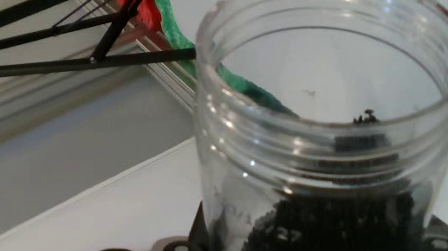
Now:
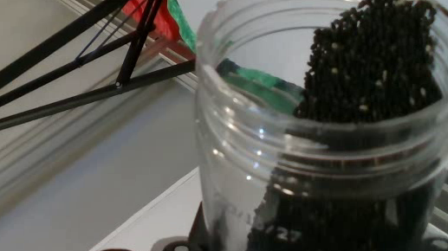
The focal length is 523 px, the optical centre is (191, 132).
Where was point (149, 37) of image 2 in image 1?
[129, 22]
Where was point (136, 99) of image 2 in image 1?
[105, 79]
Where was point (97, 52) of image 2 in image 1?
[75, 25]
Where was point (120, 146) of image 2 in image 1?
[80, 123]
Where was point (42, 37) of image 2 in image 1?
[19, 0]
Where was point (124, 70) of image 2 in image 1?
[100, 48]
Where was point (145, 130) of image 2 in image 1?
[108, 111]
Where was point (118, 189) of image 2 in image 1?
[70, 164]
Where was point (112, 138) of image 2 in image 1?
[73, 114]
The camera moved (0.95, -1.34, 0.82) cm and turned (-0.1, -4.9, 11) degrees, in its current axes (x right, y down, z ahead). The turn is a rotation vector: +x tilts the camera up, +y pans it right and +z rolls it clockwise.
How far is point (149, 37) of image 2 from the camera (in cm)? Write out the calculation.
Match in image 1: (129, 22)
Lens distortion: small
Corrected for the turn = (129, 22) rotated by (0.1, 4.9, -11) degrees = (154, 31)
Disparity in y = 31 - 37 = -6 px, too small to triangulate
Depth by eye ≈ 105.0 cm
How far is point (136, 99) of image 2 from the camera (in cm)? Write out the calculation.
Match in image 1: (105, 79)
Lens distortion: small
Corrected for the turn = (105, 79) rotated by (0.1, 4.9, -11) degrees = (142, 92)
Disparity in y = 92 - 99 = -7 px, too small to triangulate
Depth by eye ≈ 102.9 cm
